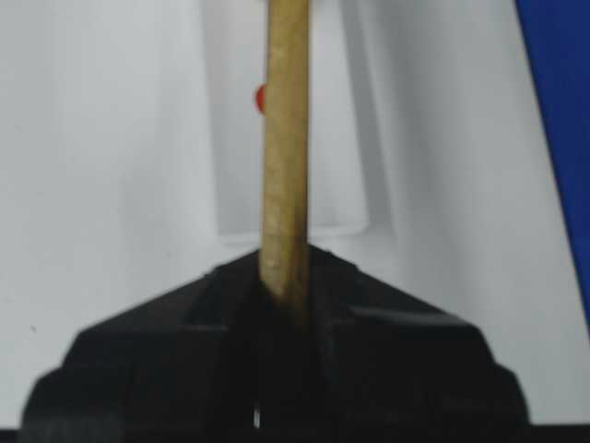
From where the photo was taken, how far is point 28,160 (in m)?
0.244

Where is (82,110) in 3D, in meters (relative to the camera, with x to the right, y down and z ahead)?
(-0.087, -0.050, 0.251)

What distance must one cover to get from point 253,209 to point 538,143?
0.425 feet

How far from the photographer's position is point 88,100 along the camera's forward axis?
9.91 inches

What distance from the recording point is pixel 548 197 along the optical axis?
255 mm

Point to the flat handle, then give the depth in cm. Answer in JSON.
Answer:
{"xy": [287, 138], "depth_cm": 12.9}

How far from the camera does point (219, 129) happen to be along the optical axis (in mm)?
239

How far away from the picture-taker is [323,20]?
25.6 centimetres

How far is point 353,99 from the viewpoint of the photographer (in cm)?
25.5

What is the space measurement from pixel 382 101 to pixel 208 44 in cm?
7.7

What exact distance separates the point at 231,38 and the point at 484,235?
0.436ft

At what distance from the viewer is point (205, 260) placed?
0.787 feet

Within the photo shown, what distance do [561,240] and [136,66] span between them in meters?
0.194

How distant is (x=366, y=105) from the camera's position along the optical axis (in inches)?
10.13

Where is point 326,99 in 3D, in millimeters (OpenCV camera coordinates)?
(15, -54, 247)
